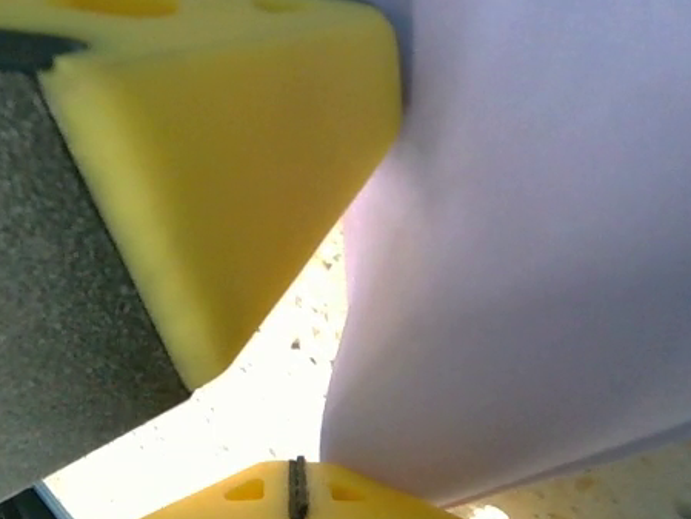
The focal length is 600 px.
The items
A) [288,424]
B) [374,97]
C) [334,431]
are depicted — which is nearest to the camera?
[374,97]

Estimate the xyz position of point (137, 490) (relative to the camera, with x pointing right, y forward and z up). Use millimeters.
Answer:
(-71, 198, -79)

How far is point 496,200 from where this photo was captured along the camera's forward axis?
6.6 cm

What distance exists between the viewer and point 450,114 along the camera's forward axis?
67 millimetres

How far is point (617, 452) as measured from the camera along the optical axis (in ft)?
0.22

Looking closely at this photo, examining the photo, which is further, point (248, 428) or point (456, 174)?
point (248, 428)

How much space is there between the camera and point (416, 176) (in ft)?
0.24

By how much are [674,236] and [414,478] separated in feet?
0.15

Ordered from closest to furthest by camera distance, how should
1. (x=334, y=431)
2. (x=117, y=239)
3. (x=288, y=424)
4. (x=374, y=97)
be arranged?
(x=117, y=239) < (x=374, y=97) < (x=334, y=431) < (x=288, y=424)

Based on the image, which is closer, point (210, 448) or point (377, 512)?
point (377, 512)

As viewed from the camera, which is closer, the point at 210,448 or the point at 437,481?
the point at 437,481

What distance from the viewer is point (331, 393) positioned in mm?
93

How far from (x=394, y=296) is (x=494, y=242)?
1.6 centimetres

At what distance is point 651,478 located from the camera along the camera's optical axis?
0.223 feet

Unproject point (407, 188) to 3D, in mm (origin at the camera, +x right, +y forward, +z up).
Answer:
(7, 74, 8)

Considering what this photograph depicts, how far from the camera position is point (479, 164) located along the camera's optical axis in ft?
0.22

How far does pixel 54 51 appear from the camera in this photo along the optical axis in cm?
3.7

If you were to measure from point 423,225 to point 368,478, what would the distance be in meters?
0.04

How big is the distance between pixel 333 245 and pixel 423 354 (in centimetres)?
2.2

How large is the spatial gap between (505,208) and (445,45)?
0.060ft

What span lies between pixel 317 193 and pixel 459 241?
19 millimetres

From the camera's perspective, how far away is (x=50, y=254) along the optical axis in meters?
0.04

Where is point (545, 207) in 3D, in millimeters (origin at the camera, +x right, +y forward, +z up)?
(20, 63, 5)
